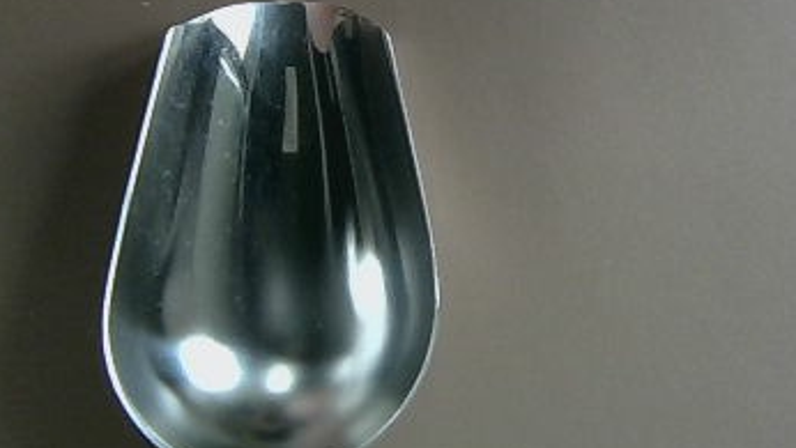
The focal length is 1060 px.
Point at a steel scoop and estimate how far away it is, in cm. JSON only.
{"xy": [272, 258], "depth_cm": 33.3}
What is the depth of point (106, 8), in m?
0.355
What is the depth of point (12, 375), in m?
0.348
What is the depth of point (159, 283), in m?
0.324
